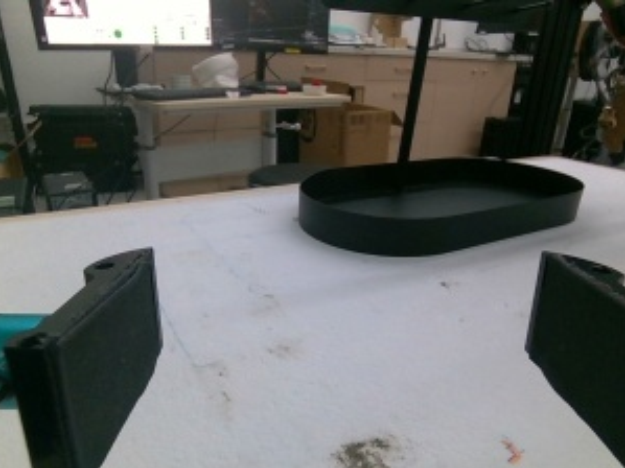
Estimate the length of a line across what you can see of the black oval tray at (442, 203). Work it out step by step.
Actual span ≈ 26.0 cm
Edge pixels: (299, 218), (582, 194)
Apparent span = √((582 - 299)² + (218 - 194)²) = 284 px
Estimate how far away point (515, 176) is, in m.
0.522
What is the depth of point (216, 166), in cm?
217.0
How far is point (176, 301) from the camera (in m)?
0.275
